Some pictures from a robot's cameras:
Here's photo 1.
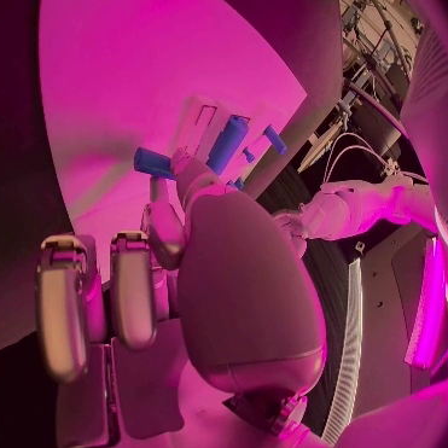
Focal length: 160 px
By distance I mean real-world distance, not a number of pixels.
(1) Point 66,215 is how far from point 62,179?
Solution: 4.2 centimetres
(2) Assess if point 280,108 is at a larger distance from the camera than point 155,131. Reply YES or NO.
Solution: YES
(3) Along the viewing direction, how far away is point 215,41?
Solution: 9.3 centimetres
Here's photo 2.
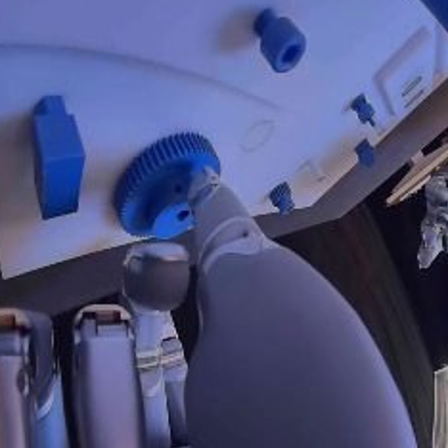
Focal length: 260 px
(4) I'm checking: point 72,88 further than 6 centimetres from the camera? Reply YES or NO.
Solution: YES
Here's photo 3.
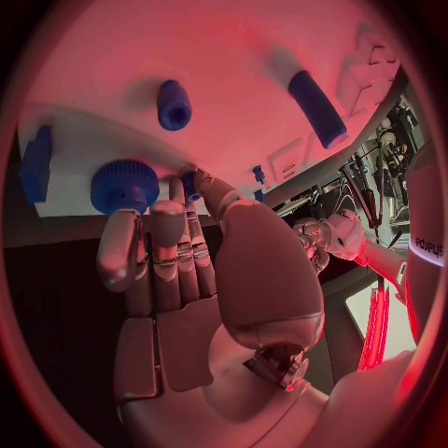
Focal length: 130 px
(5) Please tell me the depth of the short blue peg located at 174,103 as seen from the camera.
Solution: 3.4 centimetres
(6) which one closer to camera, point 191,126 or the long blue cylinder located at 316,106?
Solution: the long blue cylinder located at 316,106
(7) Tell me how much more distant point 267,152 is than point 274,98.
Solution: 7.1 centimetres
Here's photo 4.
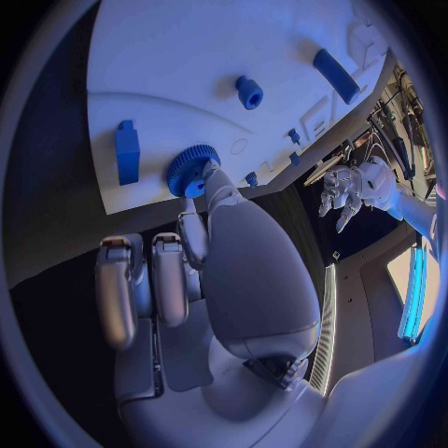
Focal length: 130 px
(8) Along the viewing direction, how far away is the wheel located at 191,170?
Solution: 11.8 centimetres
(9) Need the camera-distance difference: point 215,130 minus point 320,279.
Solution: -162.2 centimetres
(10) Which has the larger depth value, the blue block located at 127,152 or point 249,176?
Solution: point 249,176
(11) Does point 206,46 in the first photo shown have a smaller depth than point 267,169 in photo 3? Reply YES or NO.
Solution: YES
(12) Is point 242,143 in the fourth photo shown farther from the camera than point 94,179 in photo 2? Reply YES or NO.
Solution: YES
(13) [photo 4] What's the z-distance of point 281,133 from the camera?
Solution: 15.3 centimetres
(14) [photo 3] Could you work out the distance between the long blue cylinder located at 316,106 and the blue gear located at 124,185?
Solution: 12.6 centimetres
